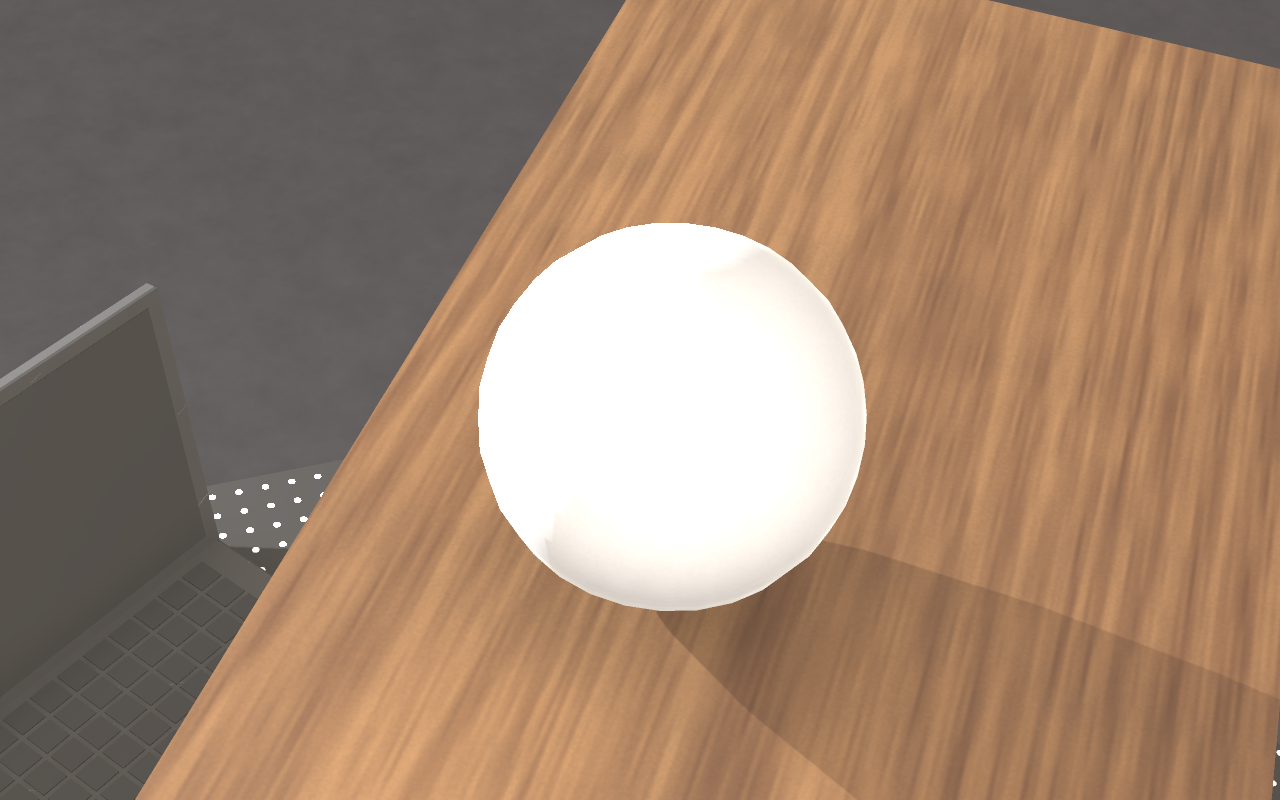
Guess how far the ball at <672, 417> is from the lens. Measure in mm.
297 mm.
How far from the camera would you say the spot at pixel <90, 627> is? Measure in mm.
1085 mm.
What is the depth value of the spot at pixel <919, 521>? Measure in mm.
364 mm.
